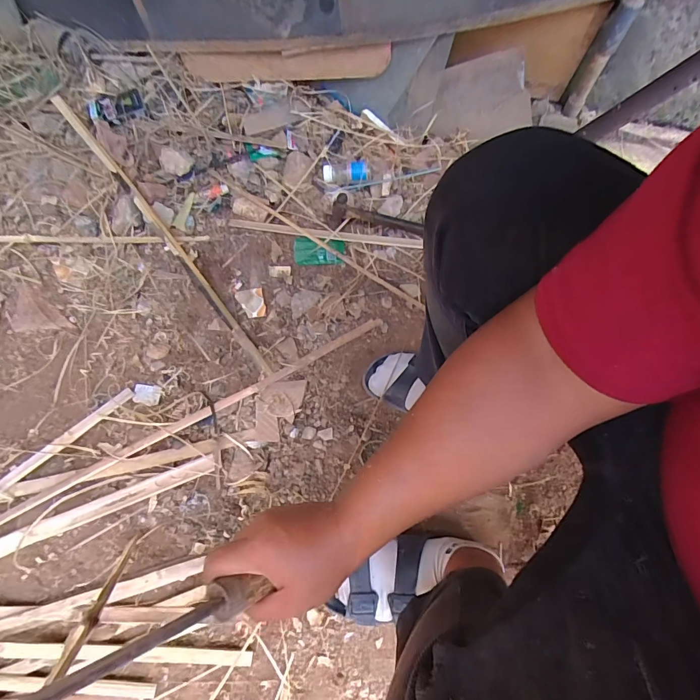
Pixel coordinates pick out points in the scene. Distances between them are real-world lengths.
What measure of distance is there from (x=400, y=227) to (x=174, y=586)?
2.324 feet

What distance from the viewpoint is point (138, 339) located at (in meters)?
0.724

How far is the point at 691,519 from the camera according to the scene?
0.257m

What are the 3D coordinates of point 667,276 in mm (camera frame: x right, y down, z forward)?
(163, -38, 203)

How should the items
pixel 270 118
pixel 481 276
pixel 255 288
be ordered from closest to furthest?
pixel 481 276 < pixel 255 288 < pixel 270 118

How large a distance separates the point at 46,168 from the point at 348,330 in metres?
0.699

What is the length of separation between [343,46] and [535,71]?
0.416 metres

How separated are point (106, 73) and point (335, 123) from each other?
1.654ft

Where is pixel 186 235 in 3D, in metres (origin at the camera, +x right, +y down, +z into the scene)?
(-0.319, -0.224, 0.775)

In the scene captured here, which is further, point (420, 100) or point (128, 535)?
point (420, 100)

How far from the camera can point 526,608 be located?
272mm

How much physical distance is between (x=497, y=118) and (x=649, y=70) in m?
0.337

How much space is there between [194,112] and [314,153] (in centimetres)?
26.2

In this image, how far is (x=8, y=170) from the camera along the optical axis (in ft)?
2.681

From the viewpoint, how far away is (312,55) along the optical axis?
2.501 feet

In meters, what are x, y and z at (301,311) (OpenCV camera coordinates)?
(-0.089, -0.070, 0.723)

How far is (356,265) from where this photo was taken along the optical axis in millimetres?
763

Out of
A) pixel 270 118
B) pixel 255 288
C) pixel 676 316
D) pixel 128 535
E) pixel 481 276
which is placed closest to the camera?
pixel 676 316

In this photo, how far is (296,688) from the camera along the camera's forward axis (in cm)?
55.6

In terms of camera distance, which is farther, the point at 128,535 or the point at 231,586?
the point at 128,535

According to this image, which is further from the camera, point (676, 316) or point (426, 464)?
point (426, 464)

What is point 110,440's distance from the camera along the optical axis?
0.666 metres

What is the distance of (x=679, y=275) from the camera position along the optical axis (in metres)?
0.199
